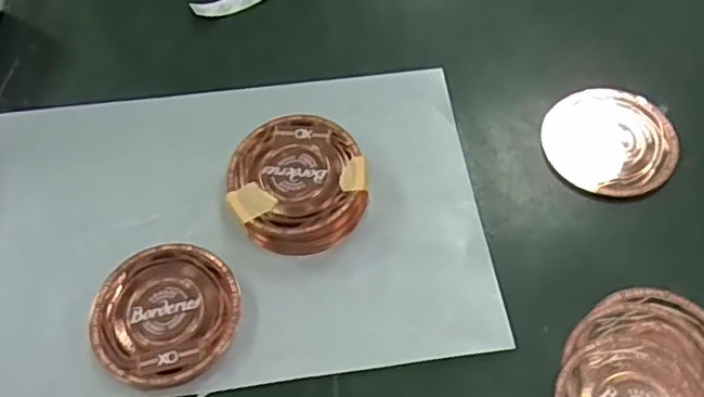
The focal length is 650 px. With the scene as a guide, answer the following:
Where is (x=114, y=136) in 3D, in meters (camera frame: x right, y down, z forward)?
(-0.118, -0.031, 0.324)

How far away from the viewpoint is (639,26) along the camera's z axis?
368 millimetres

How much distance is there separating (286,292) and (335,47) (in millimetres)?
145

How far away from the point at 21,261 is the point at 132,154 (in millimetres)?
70

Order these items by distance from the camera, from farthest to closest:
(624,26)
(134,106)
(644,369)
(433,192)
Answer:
(624,26) > (134,106) > (433,192) > (644,369)

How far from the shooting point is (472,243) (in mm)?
289

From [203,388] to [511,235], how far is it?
14.6 centimetres

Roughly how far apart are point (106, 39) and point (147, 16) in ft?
0.086

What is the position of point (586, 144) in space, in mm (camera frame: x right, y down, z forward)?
(112, -26, 312)

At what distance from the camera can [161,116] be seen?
330 mm

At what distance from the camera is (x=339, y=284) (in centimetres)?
28.1

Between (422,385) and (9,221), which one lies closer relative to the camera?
(422,385)

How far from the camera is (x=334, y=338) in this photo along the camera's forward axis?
0.267 m

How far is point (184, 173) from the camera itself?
31.7cm

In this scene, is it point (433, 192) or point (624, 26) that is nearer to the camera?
point (433, 192)

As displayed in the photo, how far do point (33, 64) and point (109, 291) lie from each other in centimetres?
15.7

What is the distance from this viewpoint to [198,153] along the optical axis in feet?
1.054

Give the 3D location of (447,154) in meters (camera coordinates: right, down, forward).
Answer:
(0.046, -0.021, 0.314)

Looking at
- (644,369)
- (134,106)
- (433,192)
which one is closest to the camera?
(644,369)

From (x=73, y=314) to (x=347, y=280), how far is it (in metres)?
0.118

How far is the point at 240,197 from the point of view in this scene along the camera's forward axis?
0.939ft

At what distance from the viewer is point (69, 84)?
13.56 inches
